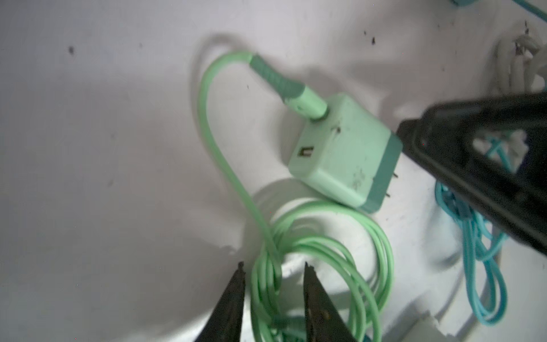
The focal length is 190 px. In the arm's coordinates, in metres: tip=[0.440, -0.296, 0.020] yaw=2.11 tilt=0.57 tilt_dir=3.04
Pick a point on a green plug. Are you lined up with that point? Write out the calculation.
Green plug: at (299, 96)
Going straight down, the gripper lands at: (270, 278)
Offset right in the image ≈ 0.009 m
Offset up in the image ≈ 0.080 m
Image right, in the arm's axes = (cos(yaw), sin(yaw)) = (cos(2.11), sin(2.11)) = (-0.513, 0.858)
Image up, in the arm's axes = (-sin(yaw), cos(yaw)) = (-0.858, -0.513)
Move = offset right × image right + offset up × image up = 0.009 × (-0.513, 0.858) + 0.080 × (-0.858, -0.513) = (-0.073, -0.033) m
Goal = tip + move = (0.440, -0.296) + (-0.073, -0.033) = (0.367, -0.329) m
Distance to move = √((-0.073)² + (-0.033)²) = 0.080 m
Lined up (within 0.02 m)? 0.080 ≥ 0.02, so no
